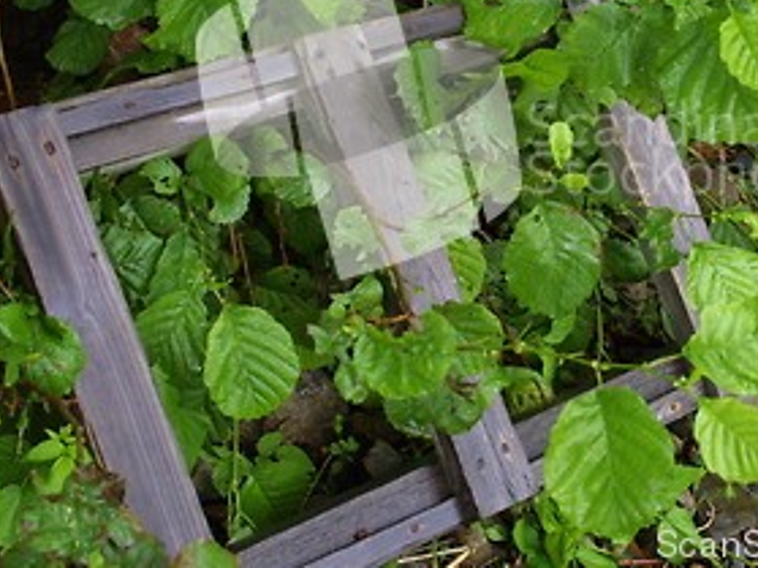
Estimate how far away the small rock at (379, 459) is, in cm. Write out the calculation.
Endpoints: (381, 439), (381, 483)
Actual span ≈ 7.5 cm
Apparent span = 483 - 439 = 44 px
Focal length ≈ 1260 px
Depth = focal length * actual span / apparent span = 1260 * 7.5 / 44 = 214.8 cm
